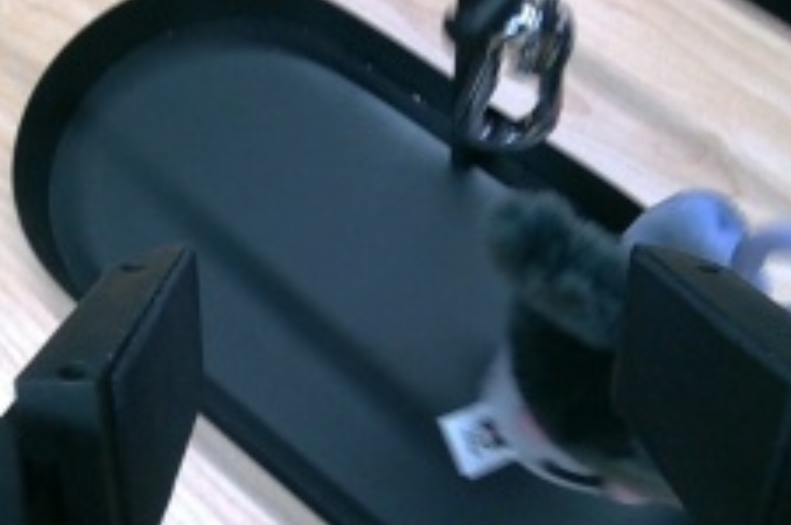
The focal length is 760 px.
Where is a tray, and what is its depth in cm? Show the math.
Position in the image: (232, 124)
Endpoints: (254, 454), (507, 159)
Size in the image = sqrt((507 - 254)**2 + (454 - 159)**2) = 389 px
Real size ~ 15.0 cm
Depth = focal length * real size / size in the image = 760 * 15.0 / 389 = 29.3 cm
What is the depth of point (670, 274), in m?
0.092
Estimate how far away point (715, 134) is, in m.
0.308
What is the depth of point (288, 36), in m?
0.328
